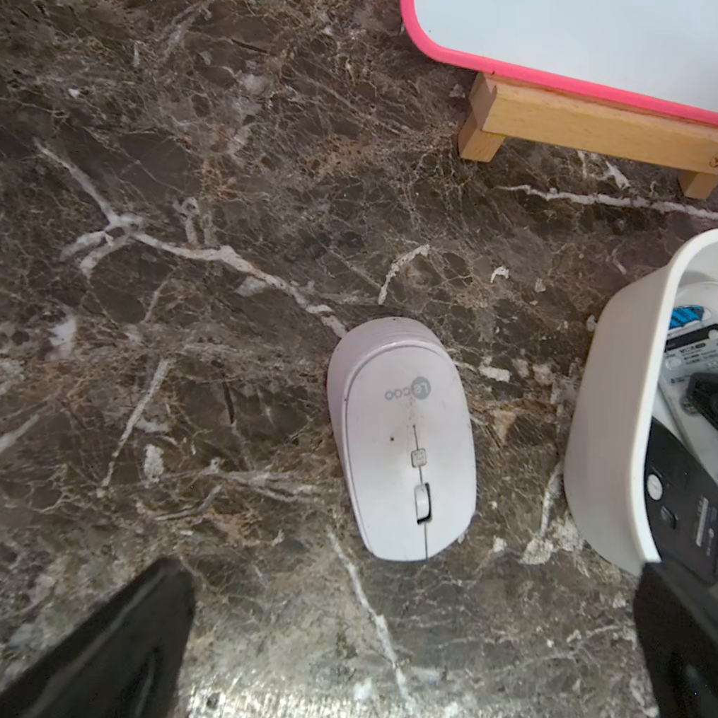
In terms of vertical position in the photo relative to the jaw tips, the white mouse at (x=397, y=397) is further up.
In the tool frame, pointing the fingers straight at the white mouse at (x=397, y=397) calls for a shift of 0.3 in to the left and 1.1 in down.
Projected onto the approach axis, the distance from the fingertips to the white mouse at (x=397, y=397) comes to 3.8 in.
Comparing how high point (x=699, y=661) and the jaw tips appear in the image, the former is lower.
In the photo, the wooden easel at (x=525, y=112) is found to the right of the gripper.
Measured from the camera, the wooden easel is 8.3 in away.
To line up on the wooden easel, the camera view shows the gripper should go up.
